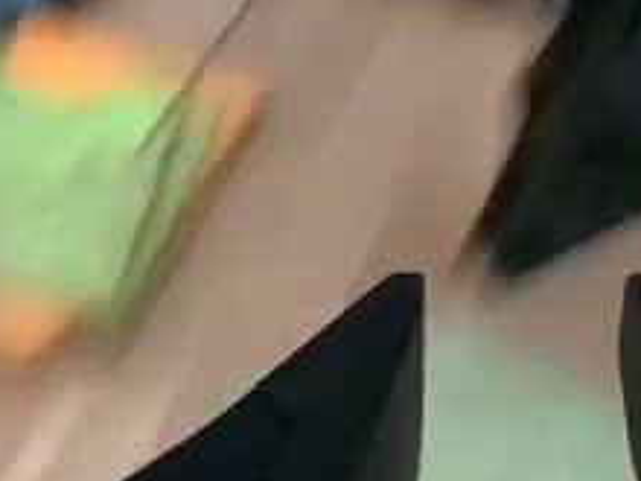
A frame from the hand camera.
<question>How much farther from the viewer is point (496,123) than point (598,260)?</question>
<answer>8.4 cm.</answer>
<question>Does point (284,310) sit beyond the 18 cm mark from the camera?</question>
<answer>Yes.</answer>
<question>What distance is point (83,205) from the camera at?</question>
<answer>42.7 cm.</answer>
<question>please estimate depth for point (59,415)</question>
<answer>39.7 cm.</answer>
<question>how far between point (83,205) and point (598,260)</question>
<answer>23.5 cm.</answer>
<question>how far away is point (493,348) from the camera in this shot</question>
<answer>40.5 cm.</answer>
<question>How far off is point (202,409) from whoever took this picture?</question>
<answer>39.4 cm.</answer>
